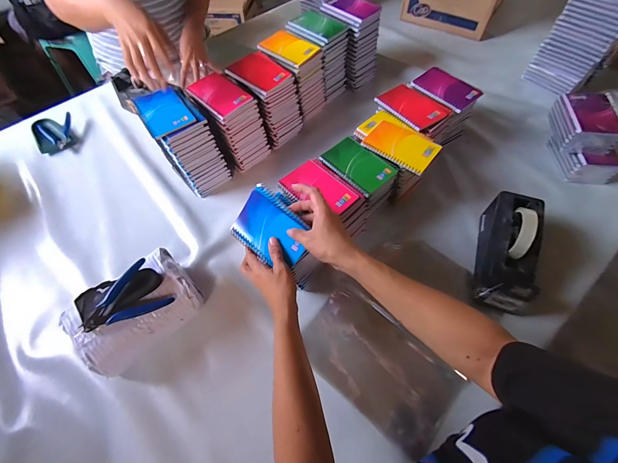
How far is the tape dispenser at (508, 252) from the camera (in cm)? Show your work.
Edge pixels: (514, 192), (501, 311)
Real size ≈ 21.8 cm
Size in pixels = √((514 - 501)² + (311 - 192)²) = 120 px
Focal length ≈ 300 px
Depth = focal length · real size / size in pixels = 300 · 21.8 / 120 = 54.5 cm
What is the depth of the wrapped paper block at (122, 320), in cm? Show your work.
Edge pixels: (75, 353), (183, 269)
Real size ≈ 23.0 cm
Size in pixels = √((183 - 75)² + (353 - 269)²) = 137 px
Depth = focal length · real size / size in pixels = 300 · 23.0 / 137 = 50.4 cm
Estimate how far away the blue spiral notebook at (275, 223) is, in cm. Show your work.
Edge pixels: (244, 205), (302, 258)
Real size ≈ 12.5 cm
Size in pixels = √((302 - 244)² + (258 - 205)²) = 79 px
Depth = focal length · real size / size in pixels = 300 · 12.5 / 79 = 47.5 cm
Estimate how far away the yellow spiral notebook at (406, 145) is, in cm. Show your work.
Edge pixels: (372, 129), (430, 163)
Real size ≈ 13.1 cm
Size in pixels = √((430 - 372)² + (163 - 129)²) = 67 px
Depth = focal length · real size / size in pixels = 300 · 13.1 / 67 = 58.7 cm
